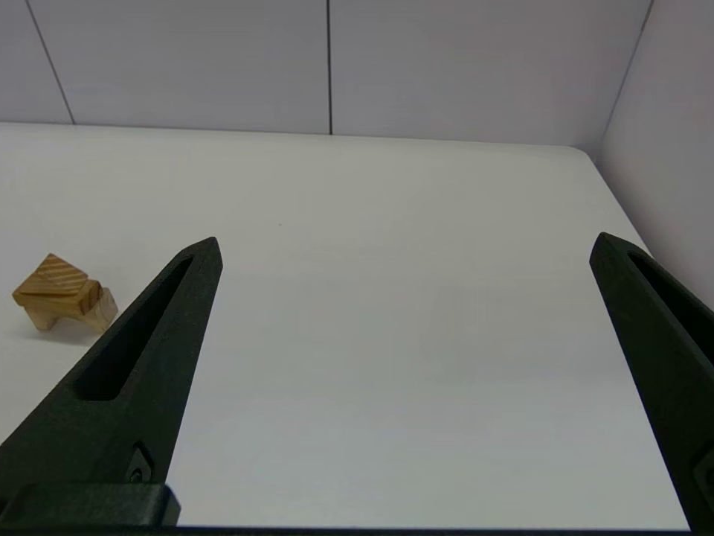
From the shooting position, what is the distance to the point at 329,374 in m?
0.369

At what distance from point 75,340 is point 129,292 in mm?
63

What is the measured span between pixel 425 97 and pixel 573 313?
1.243ft

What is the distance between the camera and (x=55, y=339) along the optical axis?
39.3 centimetres

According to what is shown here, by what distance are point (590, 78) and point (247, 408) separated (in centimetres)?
59.9

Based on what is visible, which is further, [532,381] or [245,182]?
[245,182]

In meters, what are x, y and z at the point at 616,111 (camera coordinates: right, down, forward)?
(0.356, -0.215, 0.655)

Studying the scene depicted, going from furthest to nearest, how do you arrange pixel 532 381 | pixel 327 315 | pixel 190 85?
pixel 190 85 > pixel 327 315 > pixel 532 381

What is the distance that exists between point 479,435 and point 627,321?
0.247m

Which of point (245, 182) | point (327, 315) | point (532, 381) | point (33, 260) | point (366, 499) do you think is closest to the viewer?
point (366, 499)

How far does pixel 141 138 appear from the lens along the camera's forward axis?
0.694 meters

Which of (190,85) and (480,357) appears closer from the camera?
(480,357)

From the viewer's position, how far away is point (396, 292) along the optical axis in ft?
1.452

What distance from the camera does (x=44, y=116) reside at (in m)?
0.715

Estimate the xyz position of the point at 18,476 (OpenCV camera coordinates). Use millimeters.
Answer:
(-45, 28, 63)

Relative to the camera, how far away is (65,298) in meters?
0.367

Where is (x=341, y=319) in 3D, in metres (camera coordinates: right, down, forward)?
(-0.014, 0.045, 0.414)

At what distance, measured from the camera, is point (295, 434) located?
329 millimetres

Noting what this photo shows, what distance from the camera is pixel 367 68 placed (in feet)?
2.104

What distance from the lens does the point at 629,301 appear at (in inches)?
4.13

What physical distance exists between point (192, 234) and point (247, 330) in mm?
160

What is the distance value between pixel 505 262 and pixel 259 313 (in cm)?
24.5

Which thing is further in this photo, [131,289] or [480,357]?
[131,289]
